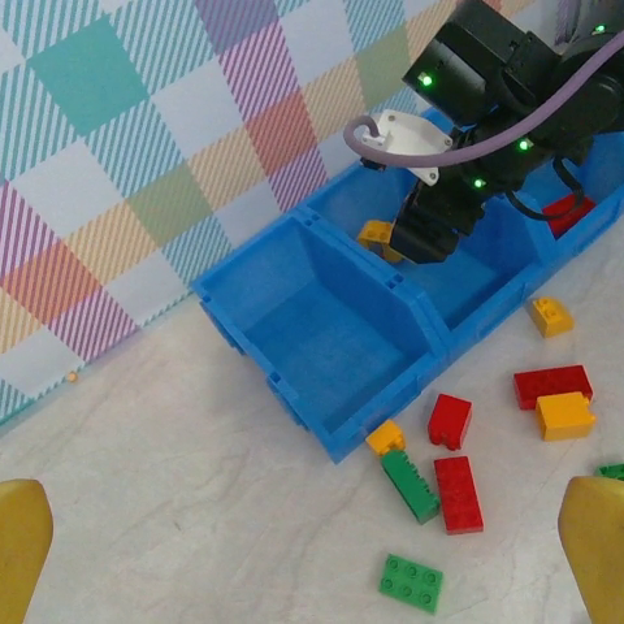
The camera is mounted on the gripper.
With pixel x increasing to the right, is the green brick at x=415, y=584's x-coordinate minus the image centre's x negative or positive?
positive
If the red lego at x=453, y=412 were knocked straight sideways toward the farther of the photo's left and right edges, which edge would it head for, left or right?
left
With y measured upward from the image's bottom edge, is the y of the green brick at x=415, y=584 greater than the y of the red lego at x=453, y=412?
no
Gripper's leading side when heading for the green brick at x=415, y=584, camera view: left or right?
right
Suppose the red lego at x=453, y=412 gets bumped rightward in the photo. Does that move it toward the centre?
no
